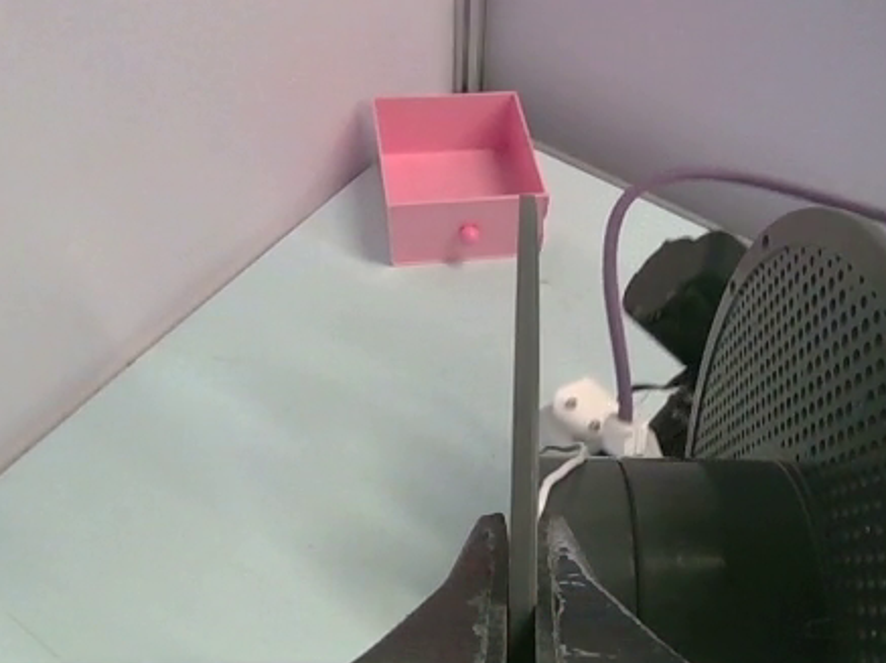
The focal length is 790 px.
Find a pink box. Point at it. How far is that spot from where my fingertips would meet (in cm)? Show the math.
Where the fingertips would meet: pixel (524, 530), depth: about 14.9 cm
Pink box: pixel (457, 157), depth: about 86.2 cm
Forward = object depth - fingertip depth = 86.2 - 14.9 = 71.3 cm
Right of the fingertips: about -8.2 cm
Down from the fingertips: about -32.2 cm
Distance = sqrt(forward^2 + right^2 + down^2) = sqrt(71.3^2 + (-8.2)^2 + (-32.2)^2) = 78.7 cm
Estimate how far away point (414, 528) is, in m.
0.621
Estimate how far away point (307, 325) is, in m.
0.722
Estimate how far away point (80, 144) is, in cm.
54.7
